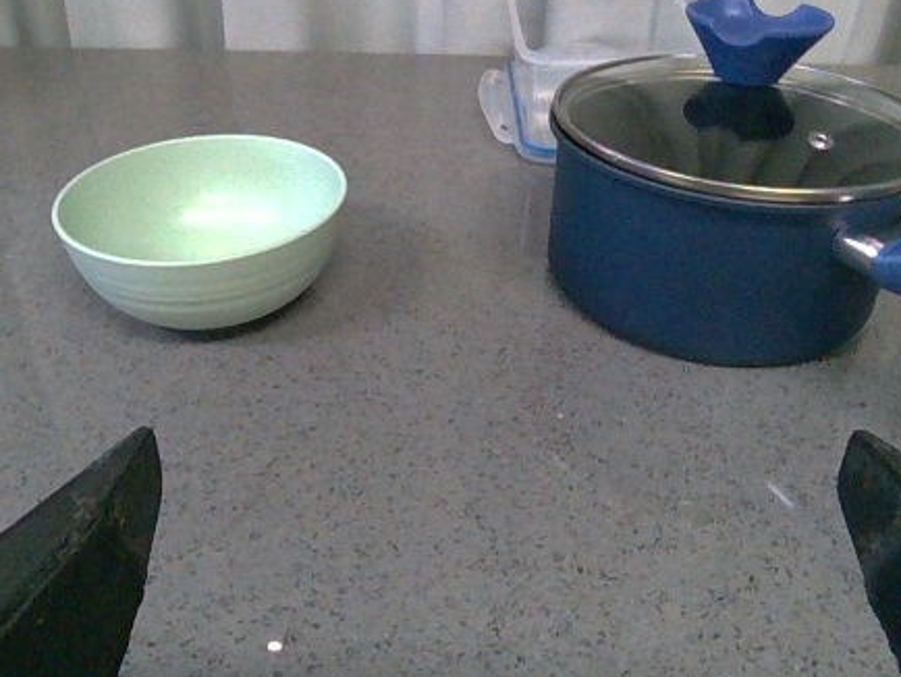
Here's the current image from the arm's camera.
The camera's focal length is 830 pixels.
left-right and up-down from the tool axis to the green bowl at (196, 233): Left 12.8 centimeters; down 14.0 centimeters
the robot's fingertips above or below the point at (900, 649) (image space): Above
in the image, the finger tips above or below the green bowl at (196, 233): Below
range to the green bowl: 44.8 centimeters
